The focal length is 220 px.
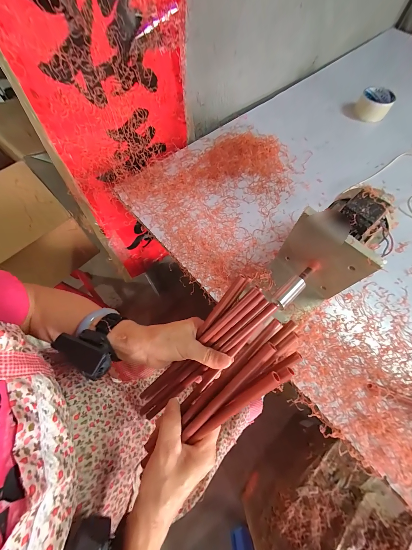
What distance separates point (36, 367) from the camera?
8.76 inches

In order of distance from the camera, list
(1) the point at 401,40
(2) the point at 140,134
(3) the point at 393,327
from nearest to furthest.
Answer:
(3) the point at 393,327, (2) the point at 140,134, (1) the point at 401,40

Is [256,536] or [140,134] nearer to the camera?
[140,134]

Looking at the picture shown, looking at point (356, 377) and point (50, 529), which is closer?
point (50, 529)

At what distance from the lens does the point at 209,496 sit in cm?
85.2

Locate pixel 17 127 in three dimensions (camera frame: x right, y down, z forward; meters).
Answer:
(-0.407, -0.318, 0.466)

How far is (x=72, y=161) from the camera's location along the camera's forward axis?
0.424 m

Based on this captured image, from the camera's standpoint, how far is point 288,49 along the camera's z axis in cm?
55.8

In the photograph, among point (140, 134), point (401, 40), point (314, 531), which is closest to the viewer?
point (140, 134)

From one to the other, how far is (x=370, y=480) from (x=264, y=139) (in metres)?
0.946

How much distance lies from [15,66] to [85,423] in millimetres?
487

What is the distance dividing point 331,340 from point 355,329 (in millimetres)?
47

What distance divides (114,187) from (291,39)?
22.85 inches

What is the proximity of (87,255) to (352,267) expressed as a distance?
0.783 m

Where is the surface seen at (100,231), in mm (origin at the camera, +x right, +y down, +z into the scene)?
(-298, -121, 608)

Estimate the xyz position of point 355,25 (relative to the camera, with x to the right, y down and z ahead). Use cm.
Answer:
(48.2, -80.3, 69.4)

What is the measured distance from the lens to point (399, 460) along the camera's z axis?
286mm

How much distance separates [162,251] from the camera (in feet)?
2.788

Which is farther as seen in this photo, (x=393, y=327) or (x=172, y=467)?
(x=393, y=327)

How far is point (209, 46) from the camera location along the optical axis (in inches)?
17.19

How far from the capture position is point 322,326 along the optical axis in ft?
1.182

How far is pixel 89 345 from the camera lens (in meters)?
0.257

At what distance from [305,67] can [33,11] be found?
0.732 meters
